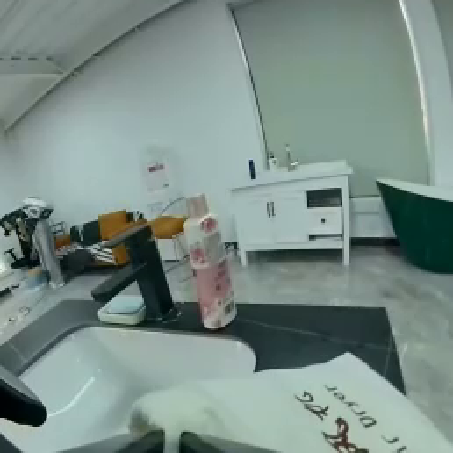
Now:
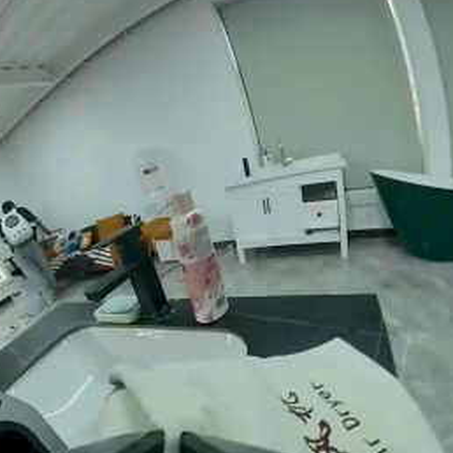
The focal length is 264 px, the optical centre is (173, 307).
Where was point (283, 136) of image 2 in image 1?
[290, 140]
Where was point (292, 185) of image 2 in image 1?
[297, 190]
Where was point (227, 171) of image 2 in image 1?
[233, 172]
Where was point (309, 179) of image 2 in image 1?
[315, 185]
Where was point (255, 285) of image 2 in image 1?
[256, 288]
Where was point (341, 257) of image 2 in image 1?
[343, 264]
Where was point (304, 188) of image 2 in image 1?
[309, 194]
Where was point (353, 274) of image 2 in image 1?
[354, 282]
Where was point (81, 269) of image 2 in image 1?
[81, 264]
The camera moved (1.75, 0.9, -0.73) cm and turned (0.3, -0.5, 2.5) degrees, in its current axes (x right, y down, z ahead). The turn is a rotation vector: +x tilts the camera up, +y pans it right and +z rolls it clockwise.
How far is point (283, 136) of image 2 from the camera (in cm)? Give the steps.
In image 1: (290, 140)
Lens distortion: too large to triangulate
Depth ≈ 215.8 cm
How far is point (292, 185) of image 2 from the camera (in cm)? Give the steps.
In image 1: (297, 190)
Lens distortion: too large to triangulate
Depth ≈ 189.1 cm
